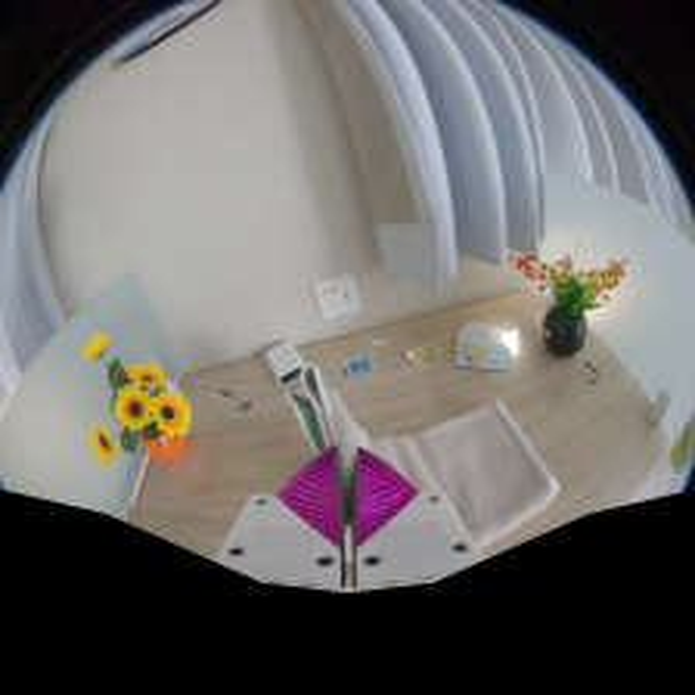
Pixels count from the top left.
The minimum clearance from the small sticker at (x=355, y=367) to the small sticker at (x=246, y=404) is 18.3 centimeters.
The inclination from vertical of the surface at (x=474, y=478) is 87 deg.
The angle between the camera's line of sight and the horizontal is 35 deg.
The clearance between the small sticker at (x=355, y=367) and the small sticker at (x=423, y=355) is 6.3 centimeters.
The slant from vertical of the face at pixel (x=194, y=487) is 90 deg.
